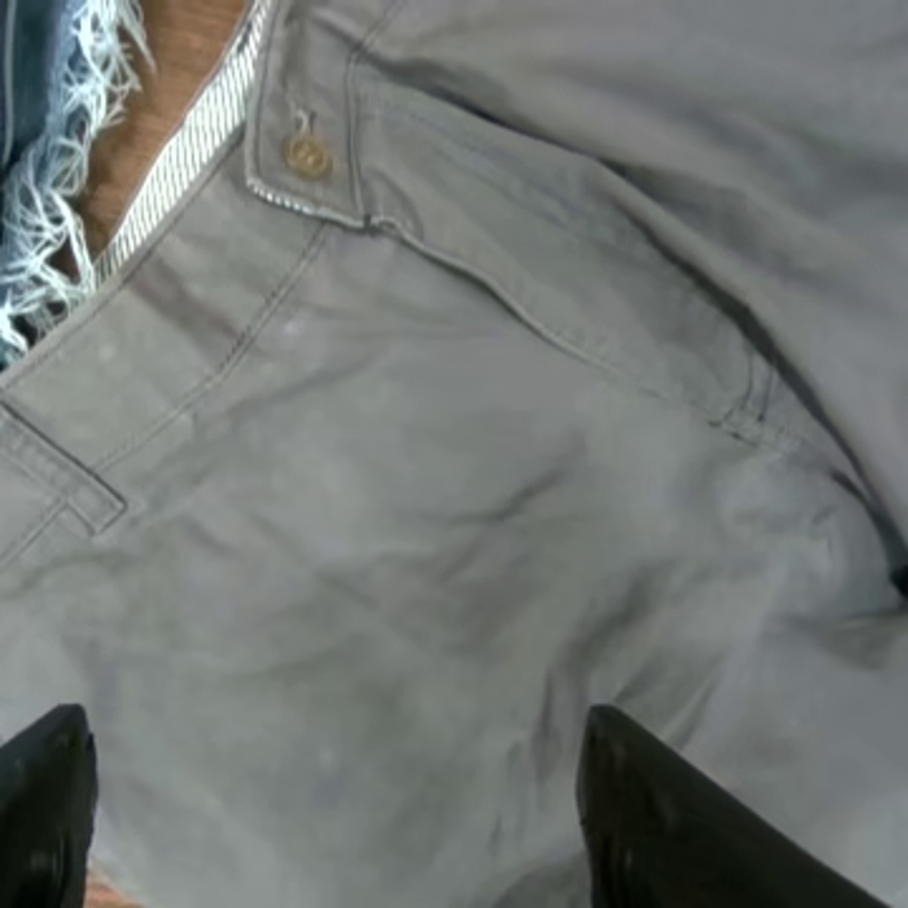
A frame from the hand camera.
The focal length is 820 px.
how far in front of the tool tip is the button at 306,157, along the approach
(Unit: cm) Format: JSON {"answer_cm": 19.3}
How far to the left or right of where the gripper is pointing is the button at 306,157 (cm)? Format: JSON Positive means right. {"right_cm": -1.2}
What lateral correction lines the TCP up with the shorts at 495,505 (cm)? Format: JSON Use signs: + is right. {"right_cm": 4.9}
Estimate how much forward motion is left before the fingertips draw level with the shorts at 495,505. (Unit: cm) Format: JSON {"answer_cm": 16.4}
